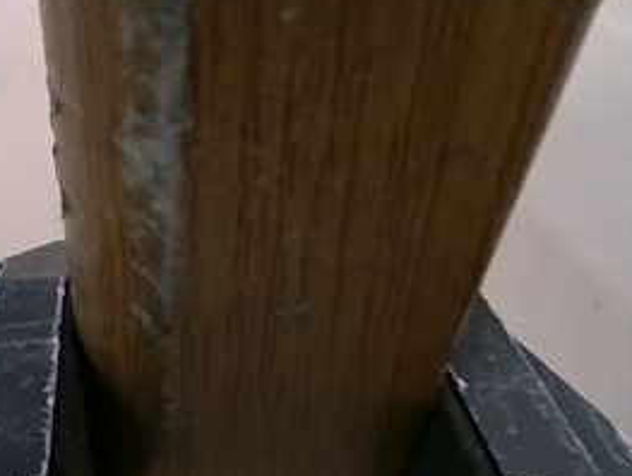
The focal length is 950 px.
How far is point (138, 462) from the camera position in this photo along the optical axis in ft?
0.245

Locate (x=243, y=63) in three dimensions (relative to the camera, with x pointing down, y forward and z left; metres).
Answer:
(-0.011, 0.061, 0.005)

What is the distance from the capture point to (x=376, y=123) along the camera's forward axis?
0.062m

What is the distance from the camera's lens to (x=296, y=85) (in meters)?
0.062

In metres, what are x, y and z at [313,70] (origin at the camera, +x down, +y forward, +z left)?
(-0.011, 0.062, 0.000)

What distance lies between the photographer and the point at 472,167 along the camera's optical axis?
0.062 metres

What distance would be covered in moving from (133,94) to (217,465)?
0.030 metres

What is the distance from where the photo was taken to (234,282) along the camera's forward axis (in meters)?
0.061

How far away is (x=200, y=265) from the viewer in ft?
0.196

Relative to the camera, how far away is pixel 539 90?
0.210 ft

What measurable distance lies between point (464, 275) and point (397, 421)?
15mm

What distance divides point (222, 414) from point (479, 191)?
0.024 meters

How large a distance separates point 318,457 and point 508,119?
0.030m

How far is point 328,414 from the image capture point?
0.234 ft

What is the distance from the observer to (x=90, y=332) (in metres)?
0.070

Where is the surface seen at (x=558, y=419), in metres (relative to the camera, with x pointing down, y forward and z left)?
(0.013, 0.072, -0.017)
